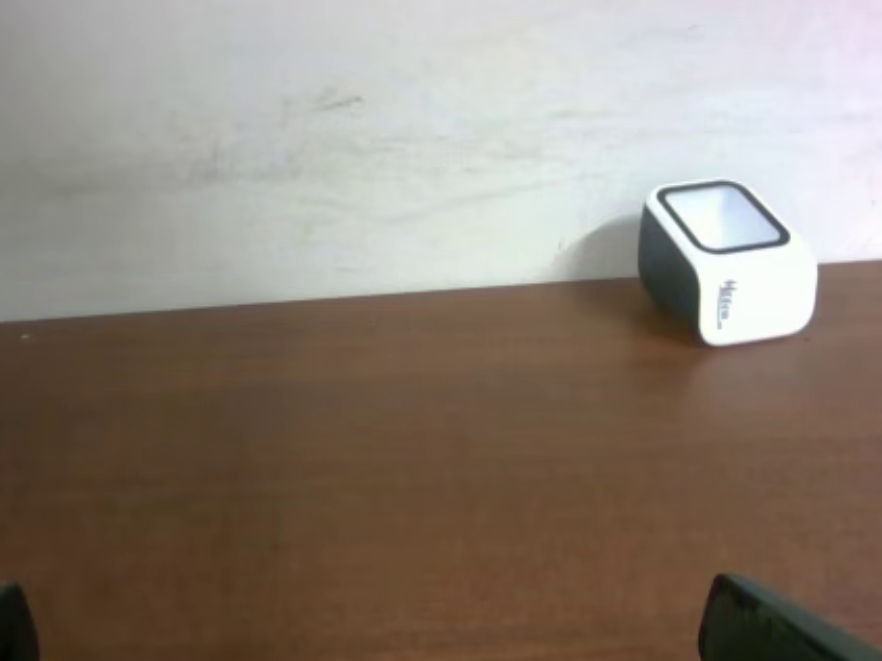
Determine whether the scanner is narrower than 240 mm. Answer yes or no.
Answer: yes
What's the distance from my viewpoint to the scanner?
Answer: 474 mm
